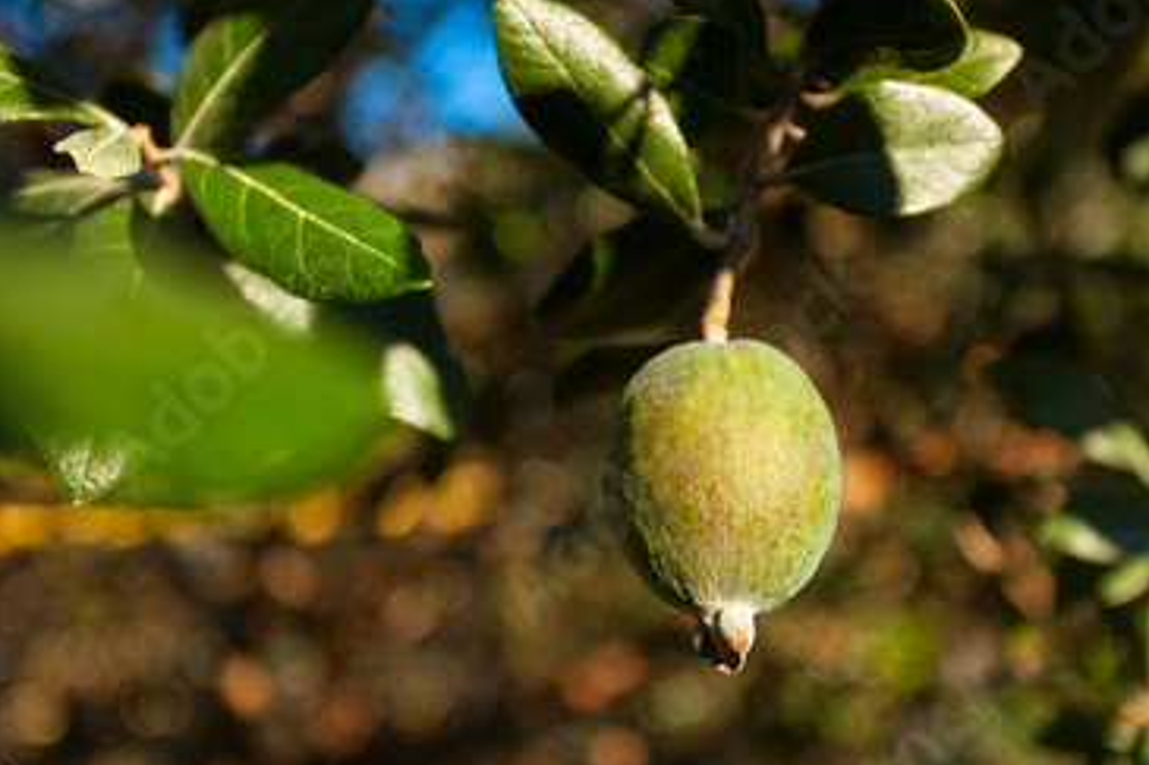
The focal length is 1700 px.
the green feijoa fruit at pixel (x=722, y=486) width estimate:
3.8 centimeters.
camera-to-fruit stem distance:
30.9 centimeters.
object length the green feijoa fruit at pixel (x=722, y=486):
5.3 centimeters.
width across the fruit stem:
0.4 centimeters.
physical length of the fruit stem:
5.6 centimeters.
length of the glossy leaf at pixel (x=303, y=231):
4.4 centimeters.
